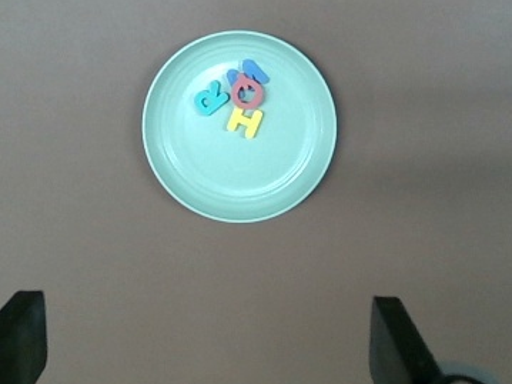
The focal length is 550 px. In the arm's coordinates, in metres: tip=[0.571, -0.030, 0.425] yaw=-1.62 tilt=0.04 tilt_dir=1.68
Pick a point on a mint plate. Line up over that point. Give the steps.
Mint plate: pixel (284, 166)
Where the gripper would land: (251, 135)
Gap right in the image ≈ 0.035 m
Gap up in the image ≈ -0.033 m
Image right, in the arm's axes = (cos(yaw), sin(yaw)) = (cos(-1.62), sin(-1.62)) = (-0.049, -0.999)
Image up, in the arm's axes = (-sin(yaw), cos(yaw)) = (0.999, -0.049)
Move = gap right · image right + gap up · image up = 0.035 · (-0.049, -0.999) + (-0.033) · (0.999, -0.049) = (-0.035, -0.033) m
Target = tip + move = (0.571, -0.030) + (-0.035, -0.033) = (0.536, -0.063) m
Distance to move = √((-0.035)² + (-0.033)²) = 0.048 m
Lined up before moving (within 0.02 m)? 0.048 ≥ 0.02, so no
